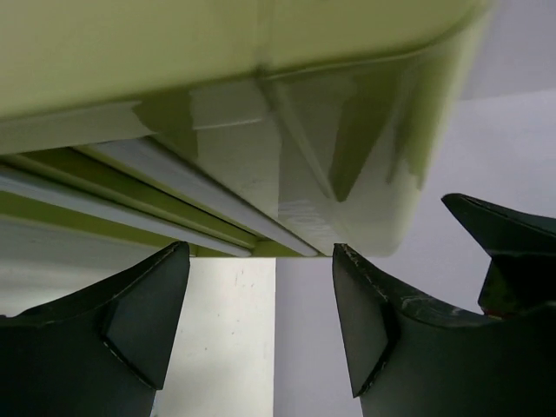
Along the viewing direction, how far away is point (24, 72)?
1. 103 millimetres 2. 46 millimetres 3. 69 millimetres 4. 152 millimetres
3.
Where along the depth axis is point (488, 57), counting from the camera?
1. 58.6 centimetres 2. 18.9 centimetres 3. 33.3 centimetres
1.
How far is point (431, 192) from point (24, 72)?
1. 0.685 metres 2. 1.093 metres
1.
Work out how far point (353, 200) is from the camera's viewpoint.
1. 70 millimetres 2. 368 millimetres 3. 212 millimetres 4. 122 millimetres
4.
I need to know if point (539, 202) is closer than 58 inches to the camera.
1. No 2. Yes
2.
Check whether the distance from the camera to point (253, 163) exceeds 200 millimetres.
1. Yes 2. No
2.
